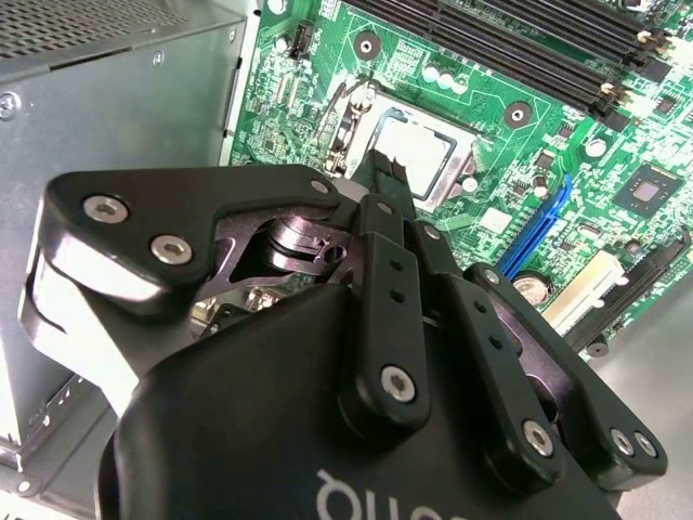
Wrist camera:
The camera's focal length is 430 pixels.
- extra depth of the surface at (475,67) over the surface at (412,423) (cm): 12.3
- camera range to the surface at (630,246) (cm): 21.4
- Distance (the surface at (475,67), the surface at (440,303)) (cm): 12.9
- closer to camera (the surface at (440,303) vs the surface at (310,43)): surface at (440,303)
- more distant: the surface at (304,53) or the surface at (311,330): surface at (304,53)
